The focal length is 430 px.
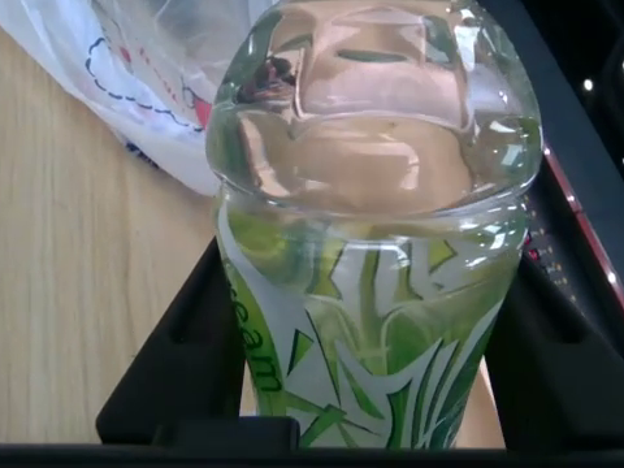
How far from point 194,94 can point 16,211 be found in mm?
264

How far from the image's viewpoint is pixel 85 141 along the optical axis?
0.261 meters

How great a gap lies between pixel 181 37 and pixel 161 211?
225mm

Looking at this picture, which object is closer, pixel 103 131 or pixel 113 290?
pixel 113 290

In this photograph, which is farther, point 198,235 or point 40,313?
point 198,235

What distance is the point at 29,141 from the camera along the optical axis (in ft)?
0.735

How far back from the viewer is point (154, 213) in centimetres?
29.5

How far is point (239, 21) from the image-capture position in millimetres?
440

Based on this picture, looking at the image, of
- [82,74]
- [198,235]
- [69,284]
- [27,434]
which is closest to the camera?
[27,434]

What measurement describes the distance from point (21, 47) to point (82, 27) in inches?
1.39

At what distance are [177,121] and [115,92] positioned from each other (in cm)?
3.9

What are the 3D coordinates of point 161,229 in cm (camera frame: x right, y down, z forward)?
(-10.2, -0.3, 29.7)

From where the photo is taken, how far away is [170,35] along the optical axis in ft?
1.387

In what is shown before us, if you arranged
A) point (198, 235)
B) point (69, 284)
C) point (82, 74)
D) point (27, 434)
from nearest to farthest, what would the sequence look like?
point (27, 434), point (69, 284), point (82, 74), point (198, 235)

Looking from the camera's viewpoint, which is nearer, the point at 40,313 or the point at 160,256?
the point at 40,313

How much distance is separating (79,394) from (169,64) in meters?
0.314

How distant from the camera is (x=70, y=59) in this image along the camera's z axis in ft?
0.819

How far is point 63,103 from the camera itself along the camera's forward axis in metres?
0.256

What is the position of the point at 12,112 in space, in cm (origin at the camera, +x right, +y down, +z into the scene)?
(-15.1, -6.1, 22.2)

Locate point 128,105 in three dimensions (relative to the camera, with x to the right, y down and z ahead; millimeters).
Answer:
(-113, -79, 267)

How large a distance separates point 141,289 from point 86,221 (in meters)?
0.048

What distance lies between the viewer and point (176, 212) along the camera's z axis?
12.66 inches

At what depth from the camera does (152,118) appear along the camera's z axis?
0.909 ft
